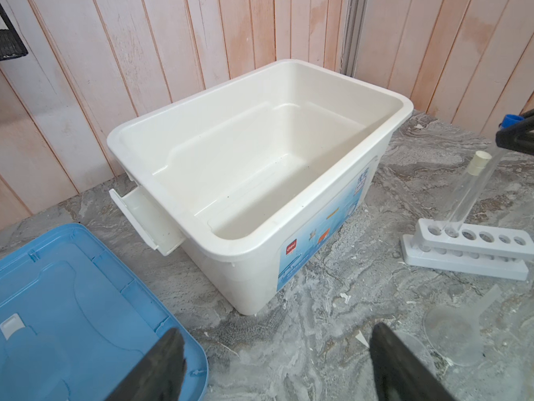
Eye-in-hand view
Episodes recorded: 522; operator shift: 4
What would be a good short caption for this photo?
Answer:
Storage bin and lab tubes on a counter
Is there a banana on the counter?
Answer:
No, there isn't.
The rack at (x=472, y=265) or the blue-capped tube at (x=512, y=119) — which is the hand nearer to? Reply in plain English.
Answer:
closer: the blue-capped tube
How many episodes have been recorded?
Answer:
522 episodes
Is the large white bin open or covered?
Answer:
The white bin is open, with nothing covering its top.
